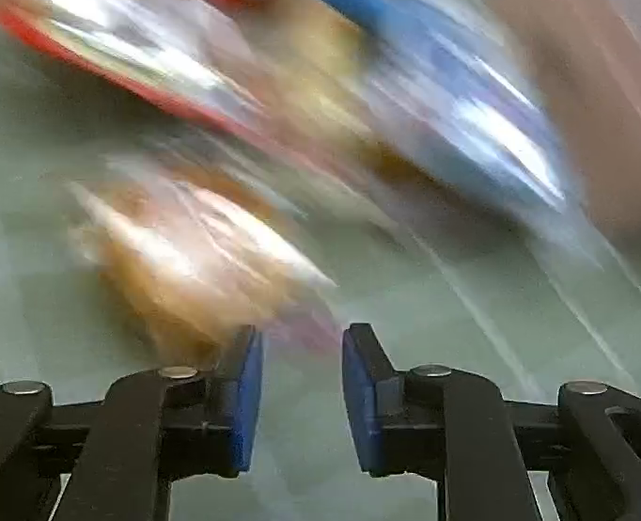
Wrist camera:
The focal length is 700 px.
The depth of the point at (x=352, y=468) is 19.0cm.
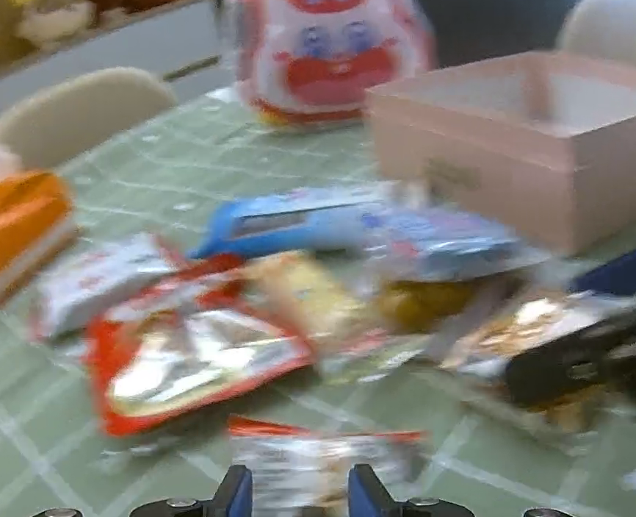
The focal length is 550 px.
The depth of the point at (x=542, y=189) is 27.8cm.
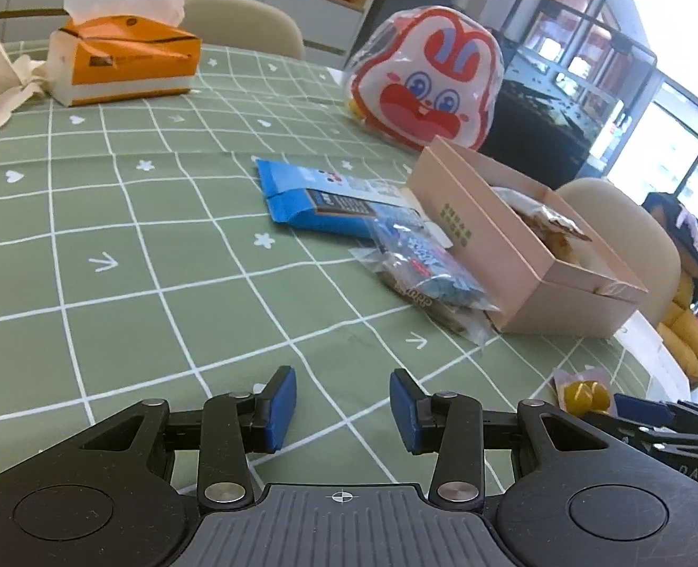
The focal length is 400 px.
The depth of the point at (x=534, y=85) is 196.5cm.
